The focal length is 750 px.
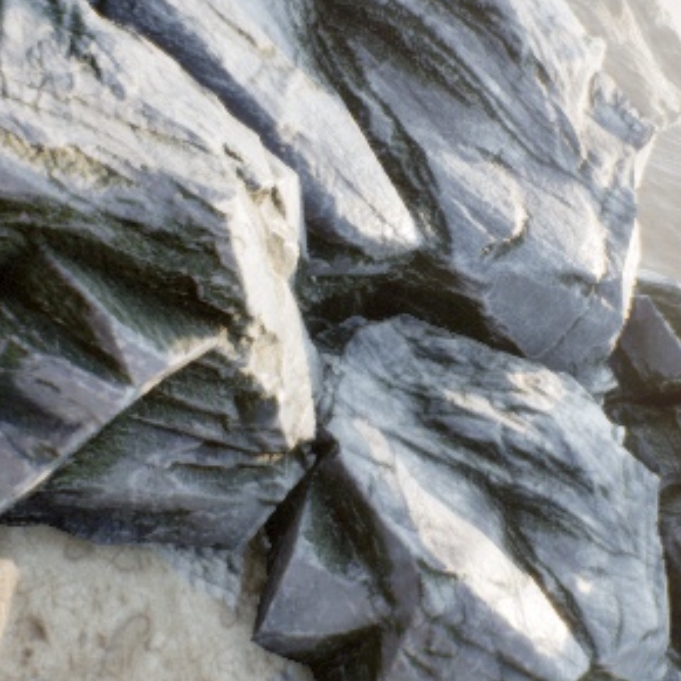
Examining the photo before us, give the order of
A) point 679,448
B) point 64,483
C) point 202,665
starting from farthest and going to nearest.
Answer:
point 679,448 > point 202,665 > point 64,483

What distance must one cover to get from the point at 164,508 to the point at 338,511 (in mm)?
2152

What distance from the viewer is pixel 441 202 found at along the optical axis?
12086mm

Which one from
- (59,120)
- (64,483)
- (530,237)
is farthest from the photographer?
(530,237)

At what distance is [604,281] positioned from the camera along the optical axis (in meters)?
13.8

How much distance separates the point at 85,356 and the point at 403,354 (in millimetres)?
6452

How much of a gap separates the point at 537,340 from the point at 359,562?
577 cm

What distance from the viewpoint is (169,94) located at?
320 inches

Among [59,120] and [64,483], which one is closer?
[59,120]

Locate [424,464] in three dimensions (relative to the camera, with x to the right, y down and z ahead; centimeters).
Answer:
(126, 171, 1078)

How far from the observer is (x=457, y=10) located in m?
14.7

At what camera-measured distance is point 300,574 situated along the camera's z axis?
364 inches

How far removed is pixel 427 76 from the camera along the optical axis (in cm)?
1401

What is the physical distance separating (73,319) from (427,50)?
32.8 feet

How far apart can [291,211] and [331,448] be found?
3.13 m

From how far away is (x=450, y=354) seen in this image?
495 inches

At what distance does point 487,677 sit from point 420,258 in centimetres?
591

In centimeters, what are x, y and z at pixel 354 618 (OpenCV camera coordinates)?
(25, 322, 932)

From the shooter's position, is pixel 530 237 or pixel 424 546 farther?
pixel 530 237

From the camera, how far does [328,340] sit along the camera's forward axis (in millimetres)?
12340

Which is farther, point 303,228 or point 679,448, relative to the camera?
point 679,448

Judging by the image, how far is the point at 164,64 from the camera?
8682mm

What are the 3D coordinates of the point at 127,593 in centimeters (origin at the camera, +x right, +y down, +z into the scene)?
(-211, 255, 855)
